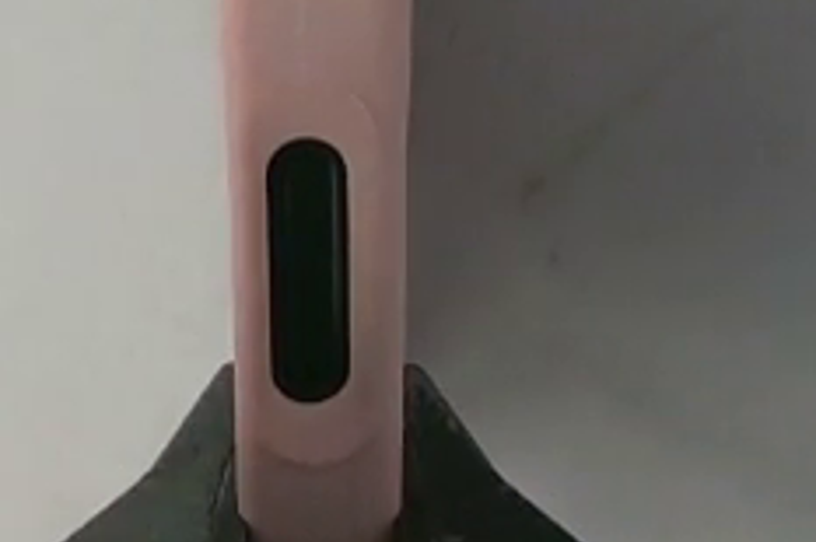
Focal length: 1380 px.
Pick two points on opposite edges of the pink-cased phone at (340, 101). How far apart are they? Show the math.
Real size ~ 1.2 cm
Endpoints: (229, 101), (408, 101)
Apparent size = 408 - 229 = 179 px
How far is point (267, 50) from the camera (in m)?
0.088
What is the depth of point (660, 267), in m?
0.146
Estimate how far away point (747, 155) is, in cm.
13.7
